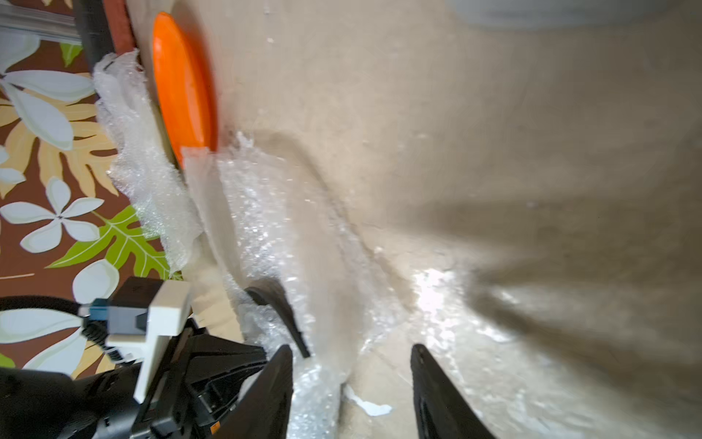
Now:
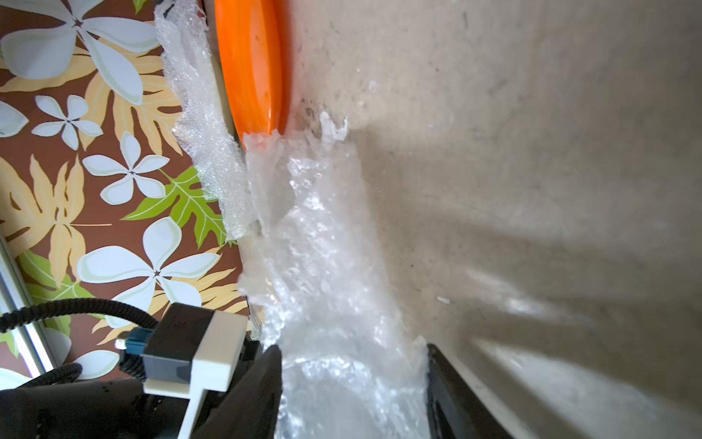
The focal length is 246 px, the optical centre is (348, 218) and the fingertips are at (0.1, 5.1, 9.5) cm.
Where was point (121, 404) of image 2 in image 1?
[74, 391]
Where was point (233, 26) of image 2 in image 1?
[170, 77]
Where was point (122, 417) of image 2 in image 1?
[75, 403]
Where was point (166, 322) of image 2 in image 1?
[128, 289]
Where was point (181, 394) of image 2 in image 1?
[140, 344]
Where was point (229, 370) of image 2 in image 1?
[179, 314]
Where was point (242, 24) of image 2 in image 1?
[178, 76]
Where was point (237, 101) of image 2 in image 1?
[175, 132]
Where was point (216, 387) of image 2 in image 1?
[169, 333]
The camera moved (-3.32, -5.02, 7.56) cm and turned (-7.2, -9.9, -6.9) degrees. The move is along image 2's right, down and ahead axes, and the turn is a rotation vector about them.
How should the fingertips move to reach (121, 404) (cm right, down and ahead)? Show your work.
Match in image 1: (74, 391)
Lens distortion: small
Without the rotation = (74, 391) rotated by (7.2, 9.9, 6.9) degrees = (154, 303)
Parallax in y = 303 - 404 = -101 px
Pixels from centre = 303 - 218 = 85 px
Depth = (focal length × move down - pixels from centre × move ahead) / parallax = (246 × (-5.02) - 85 × 7.56) / (-101) = (-1234.92 - 642.6) / (-101) = -1877.52 / (-101) = 18.6 cm
Right of the camera ≈ -17.2 cm
Down from the camera ≈ 13.1 cm
Offset = (right, down, depth) - fingertips = (-17.2, 13.1, 18.6) - (0.1, 5.1, 9.5) = (-17.3, 8.0, 9.1) cm
Between the fingers? no
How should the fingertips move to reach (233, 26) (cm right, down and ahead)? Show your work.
Match in image 1: (170, 77)
Lens distortion: small
Without the rotation = (170, 77) rotated by (7.2, 9.9, 6.9) degrees = (235, 31)
Parallax in y = 31 - 26 = 5 px, too small to triangulate
Depth ≈ 20.9 cm
Right of the camera ≈ -9.8 cm
Down from the camera ≈ -15.3 cm
Offset = (right, down, depth) - fingertips = (-9.8, -15.3, 20.9) - (0.1, 5.1, 9.5) = (-9.9, -20.4, 11.4) cm
Between the fingers? no
